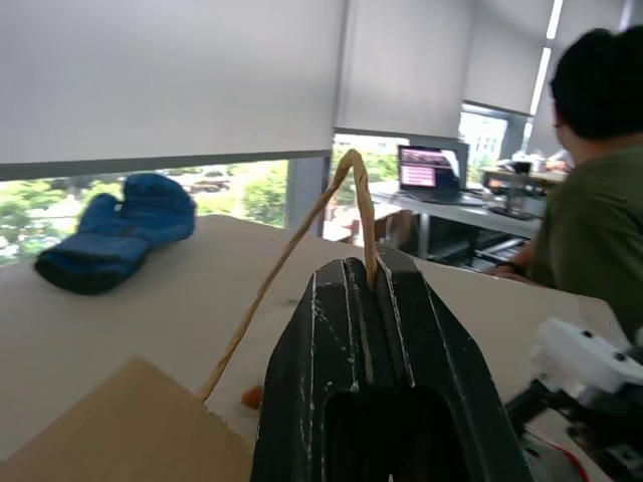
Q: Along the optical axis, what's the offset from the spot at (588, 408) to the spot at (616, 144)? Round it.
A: 64cm
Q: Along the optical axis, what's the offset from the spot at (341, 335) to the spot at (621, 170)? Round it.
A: 74cm
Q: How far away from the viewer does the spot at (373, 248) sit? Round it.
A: 9cm
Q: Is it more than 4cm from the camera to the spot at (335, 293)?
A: yes
